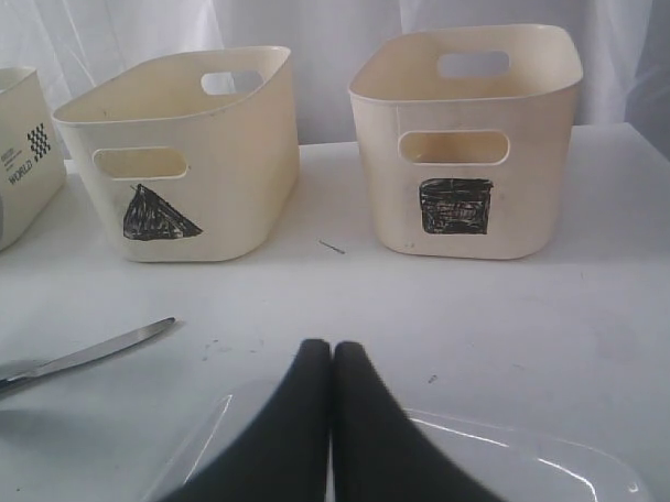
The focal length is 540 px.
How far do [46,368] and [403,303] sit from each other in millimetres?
304

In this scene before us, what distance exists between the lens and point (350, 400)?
0.296 feet

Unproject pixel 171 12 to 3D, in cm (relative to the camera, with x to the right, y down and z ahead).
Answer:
(-22.6, -33.0, 74.8)

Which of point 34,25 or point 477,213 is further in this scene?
point 34,25

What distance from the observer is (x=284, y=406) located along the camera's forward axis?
0.087 meters

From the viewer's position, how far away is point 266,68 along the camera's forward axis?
62.6 cm

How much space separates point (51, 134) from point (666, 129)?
0.831 meters

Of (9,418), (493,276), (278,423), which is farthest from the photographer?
(493,276)

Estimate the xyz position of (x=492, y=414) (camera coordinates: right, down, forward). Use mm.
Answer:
(102, 106, 359)

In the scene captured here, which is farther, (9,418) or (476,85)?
(476,85)

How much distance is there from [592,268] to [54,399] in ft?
1.484

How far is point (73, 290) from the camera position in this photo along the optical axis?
0.558m

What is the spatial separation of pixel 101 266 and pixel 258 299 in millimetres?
205

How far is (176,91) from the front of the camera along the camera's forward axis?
2.175 feet

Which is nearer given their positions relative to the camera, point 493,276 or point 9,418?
point 9,418

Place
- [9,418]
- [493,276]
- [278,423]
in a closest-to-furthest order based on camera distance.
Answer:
[278,423], [9,418], [493,276]

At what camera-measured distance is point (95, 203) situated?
525mm

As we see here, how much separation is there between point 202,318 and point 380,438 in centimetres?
42.7

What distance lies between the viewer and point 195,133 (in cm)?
44.8

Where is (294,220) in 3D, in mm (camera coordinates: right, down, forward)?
(-46, -35, 619)

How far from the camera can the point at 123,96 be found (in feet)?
1.975

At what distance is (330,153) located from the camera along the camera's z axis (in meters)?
0.777

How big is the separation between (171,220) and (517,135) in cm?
32.1
